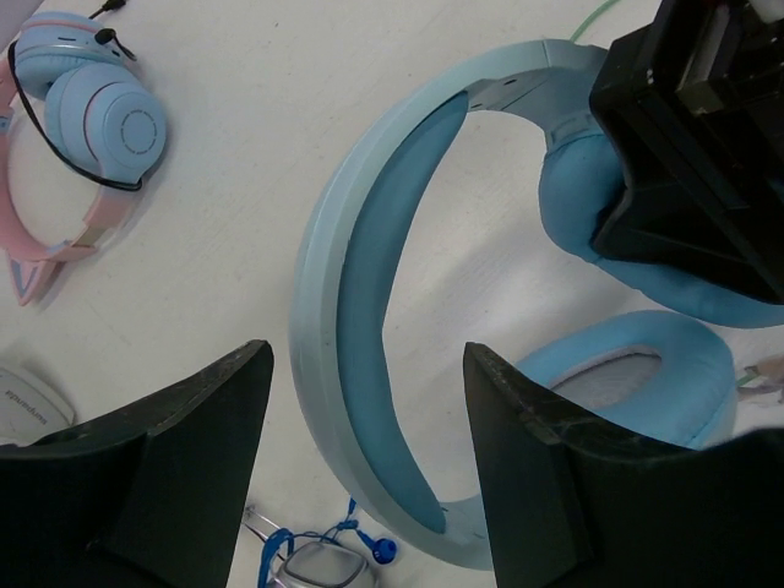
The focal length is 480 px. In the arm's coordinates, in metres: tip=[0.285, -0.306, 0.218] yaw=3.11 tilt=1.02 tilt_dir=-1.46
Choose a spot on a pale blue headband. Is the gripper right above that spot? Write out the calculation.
Pale blue headband: at (316, 306)
Where the gripper would land: (365, 352)
Gap right in the picture ≈ -0.008 m
Gap up in the picture ≈ 0.013 m
Picture right, in the arm's axes = (cos(yaw), sin(yaw)) = (cos(3.11), sin(3.11)) = (-1.000, 0.032)
Picture up, in the arm's axes = (-sin(yaw), cos(yaw)) = (-0.032, -1.000)
Move = gap right × picture right + gap up × picture up = -0.008 × (-1.000, 0.032) + 0.013 × (-0.032, -1.000) = (0.008, -0.013) m
Goal = tip + move = (0.285, -0.306) + (0.008, -0.013) = (0.293, -0.319) m
Length of the move = √(0.008² + (-0.013)²) = 0.015 m
Lined up (within 0.02 m)? 0.015 < 0.02, so yes
